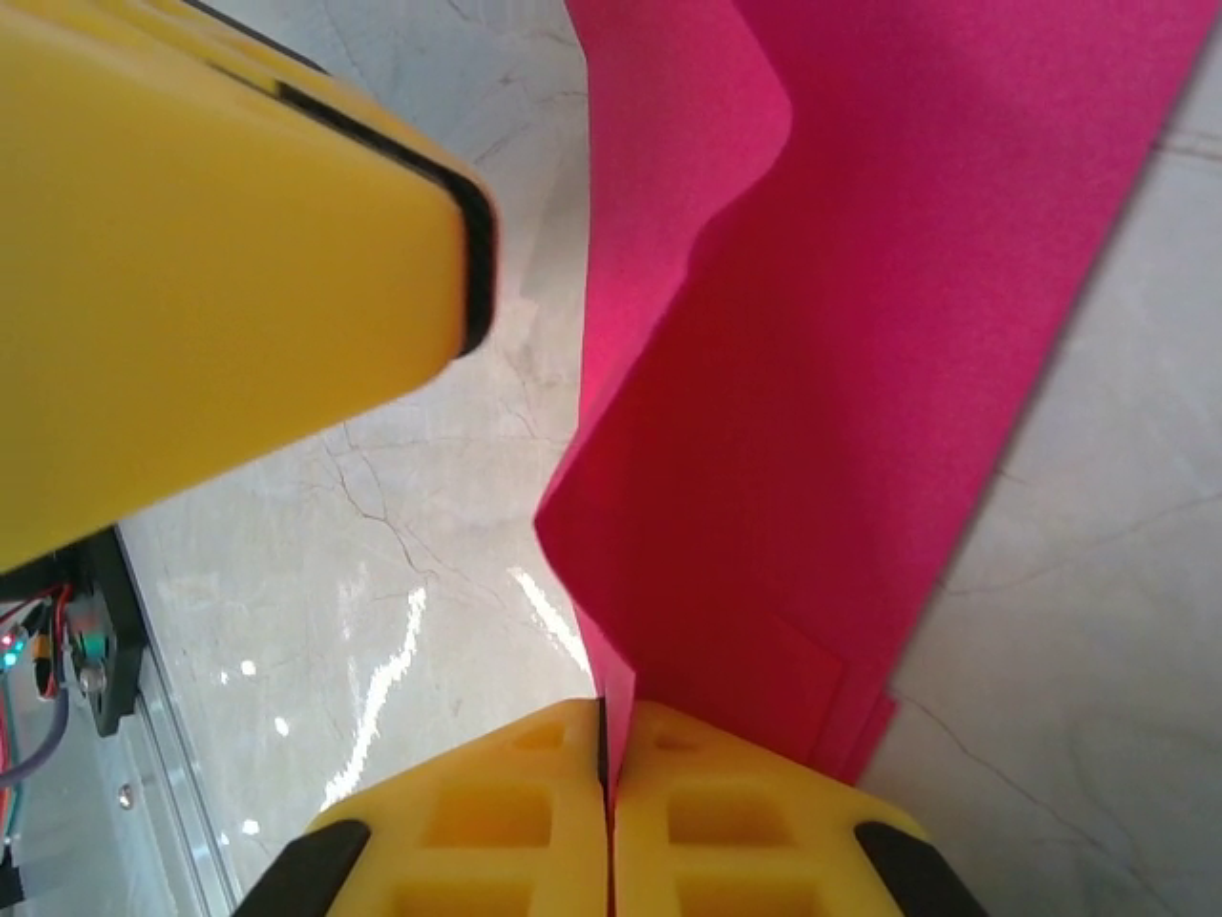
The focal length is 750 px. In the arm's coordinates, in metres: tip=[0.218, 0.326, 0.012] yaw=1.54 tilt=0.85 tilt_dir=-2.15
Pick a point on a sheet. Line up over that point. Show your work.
Sheet: pixel (841, 383)
Going straight down, the gripper lands at: (644, 730)
Gap right in the picture ≈ 0.030 m
Gap up in the picture ≈ 0.043 m
Picture right, in the arm's axes = (cos(yaw), sin(yaw)) = (cos(1.54), sin(1.54)) = (0.031, 1.000)
Picture up, in the arm's axes = (-sin(yaw), cos(yaw)) = (-1.000, 0.031)
Move = gap right × picture right + gap up × picture up = 0.030 × (0.031, 1.000) + 0.043 × (-1.000, 0.031) = (-0.042, 0.031) m
New position = tip + move = (0.218, 0.326) + (-0.042, 0.031) = (0.176, 0.357) m
Distance to move = √((-0.042)² + 0.031²) = 0.052 m
Lined up before the move (within 0.02 m)? 0.052 ≥ 0.02, so no
